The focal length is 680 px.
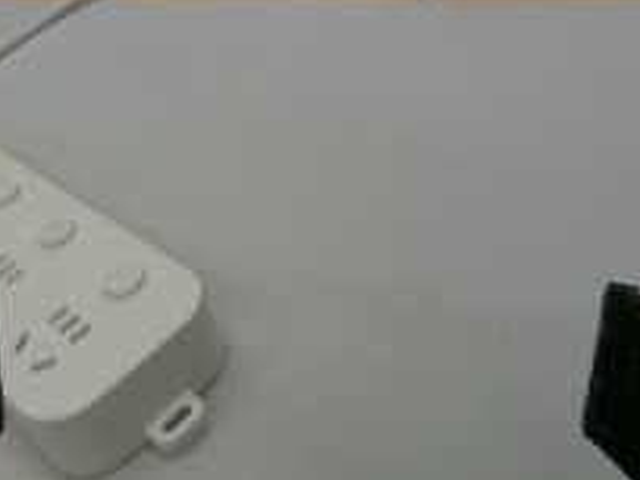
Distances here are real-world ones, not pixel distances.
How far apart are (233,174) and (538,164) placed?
127 mm

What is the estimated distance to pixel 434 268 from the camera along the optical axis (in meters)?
0.252

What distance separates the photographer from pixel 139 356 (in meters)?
0.199

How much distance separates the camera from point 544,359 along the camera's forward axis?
221 mm

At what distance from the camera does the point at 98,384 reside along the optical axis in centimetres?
19.2

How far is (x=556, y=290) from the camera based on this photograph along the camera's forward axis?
0.787ft

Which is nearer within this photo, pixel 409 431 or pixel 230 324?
pixel 409 431

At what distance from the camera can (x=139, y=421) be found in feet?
0.664

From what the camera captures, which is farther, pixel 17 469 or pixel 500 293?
pixel 500 293

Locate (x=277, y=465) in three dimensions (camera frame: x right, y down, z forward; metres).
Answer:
(-0.013, 0.067, 0.202)

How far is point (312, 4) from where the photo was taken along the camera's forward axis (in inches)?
16.57

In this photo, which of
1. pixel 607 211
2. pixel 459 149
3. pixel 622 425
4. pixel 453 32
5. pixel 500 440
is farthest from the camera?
pixel 453 32

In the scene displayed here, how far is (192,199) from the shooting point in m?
0.296

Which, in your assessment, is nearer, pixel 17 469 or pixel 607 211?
pixel 17 469

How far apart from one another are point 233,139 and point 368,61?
0.089 meters

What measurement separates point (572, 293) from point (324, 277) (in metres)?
0.083

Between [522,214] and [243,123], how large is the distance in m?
0.140

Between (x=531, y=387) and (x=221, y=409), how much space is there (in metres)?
0.095

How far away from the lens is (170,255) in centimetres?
27.2

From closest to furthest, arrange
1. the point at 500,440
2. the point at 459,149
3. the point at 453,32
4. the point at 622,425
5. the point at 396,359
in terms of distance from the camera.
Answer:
the point at 622,425 → the point at 500,440 → the point at 396,359 → the point at 459,149 → the point at 453,32

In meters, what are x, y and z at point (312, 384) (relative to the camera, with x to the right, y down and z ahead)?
(-0.003, 0.047, 0.222)

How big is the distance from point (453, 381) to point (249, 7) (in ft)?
0.980

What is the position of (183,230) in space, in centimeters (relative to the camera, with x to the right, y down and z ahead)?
(-5.8, -0.4, 28.1)
